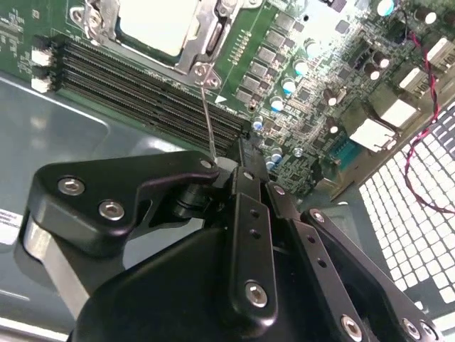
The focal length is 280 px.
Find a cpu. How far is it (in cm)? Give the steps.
Location: (158, 24)
Endpoints: (120, 28), (188, 28)
Span in the image = 188 − 120 = 68 px
True span ≈ 4.2 cm
Distance from the camera = focal length × true span / span in the image = 280 × 4.2 / 68 = 17.3 cm
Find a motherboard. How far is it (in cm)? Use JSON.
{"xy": [313, 93], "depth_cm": 19.6}
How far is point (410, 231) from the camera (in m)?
0.145
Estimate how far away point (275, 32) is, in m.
0.167
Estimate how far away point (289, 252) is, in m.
0.092
